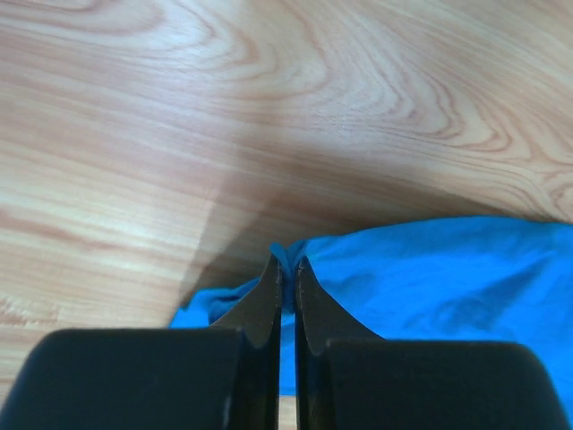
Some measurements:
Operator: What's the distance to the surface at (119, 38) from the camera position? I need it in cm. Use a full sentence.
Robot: The surface at (119, 38) sits 13.2 cm from the camera.
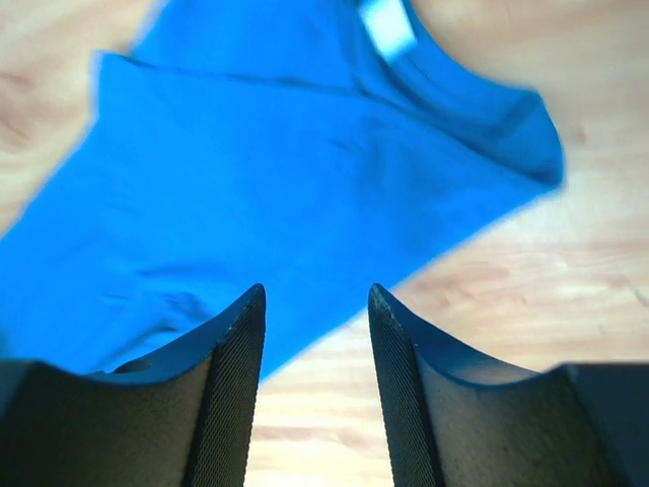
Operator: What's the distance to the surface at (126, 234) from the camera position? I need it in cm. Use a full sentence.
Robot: The surface at (126, 234) sits 27.5 cm from the camera.
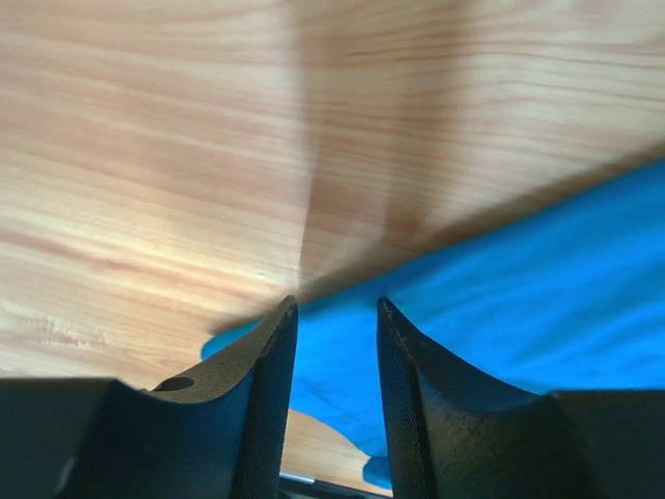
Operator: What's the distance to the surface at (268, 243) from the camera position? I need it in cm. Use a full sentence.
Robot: The surface at (268, 243) sits 14.2 cm from the camera.
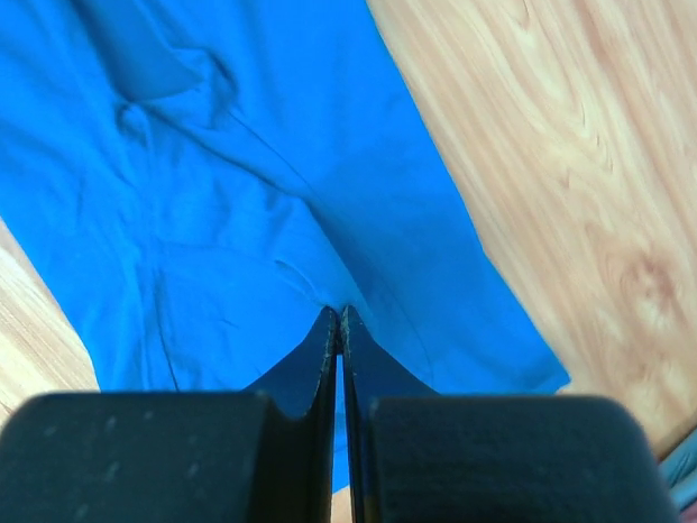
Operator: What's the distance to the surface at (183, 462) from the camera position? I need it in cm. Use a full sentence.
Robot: The surface at (183, 462) sits 3.1 cm from the camera.
